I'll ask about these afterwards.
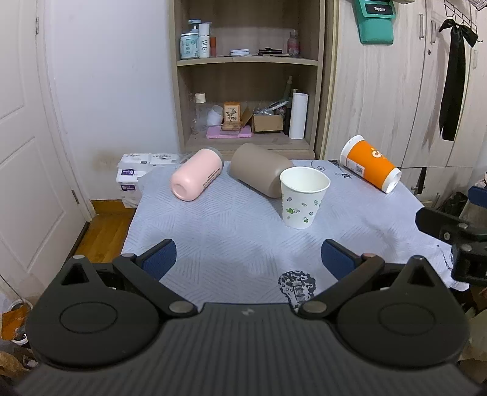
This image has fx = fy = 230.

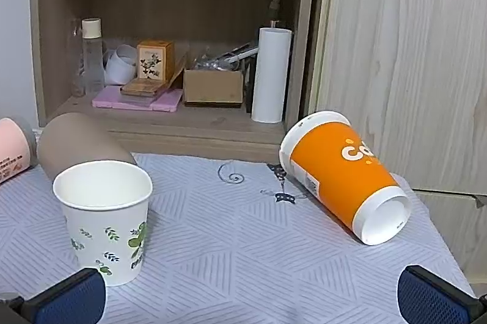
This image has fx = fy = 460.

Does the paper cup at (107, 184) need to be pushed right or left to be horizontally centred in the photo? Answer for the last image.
right
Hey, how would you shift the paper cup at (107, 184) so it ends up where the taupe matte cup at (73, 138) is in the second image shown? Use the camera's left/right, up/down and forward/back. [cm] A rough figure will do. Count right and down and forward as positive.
(-5, -4, +5)
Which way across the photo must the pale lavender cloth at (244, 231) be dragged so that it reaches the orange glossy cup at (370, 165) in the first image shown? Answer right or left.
right
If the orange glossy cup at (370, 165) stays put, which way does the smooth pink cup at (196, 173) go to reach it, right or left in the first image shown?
right
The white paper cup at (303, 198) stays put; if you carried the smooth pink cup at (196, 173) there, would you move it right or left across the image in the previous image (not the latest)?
right
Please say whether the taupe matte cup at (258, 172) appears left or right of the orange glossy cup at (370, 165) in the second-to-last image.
left
